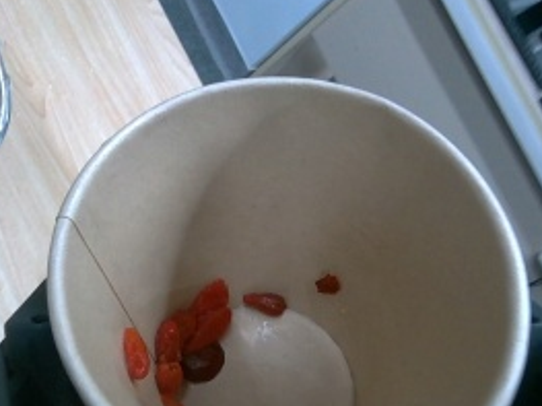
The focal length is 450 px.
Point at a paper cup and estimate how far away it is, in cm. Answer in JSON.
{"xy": [303, 273], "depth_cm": 13.4}
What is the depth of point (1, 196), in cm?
27.3
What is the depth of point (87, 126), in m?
0.337
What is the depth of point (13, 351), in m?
0.072
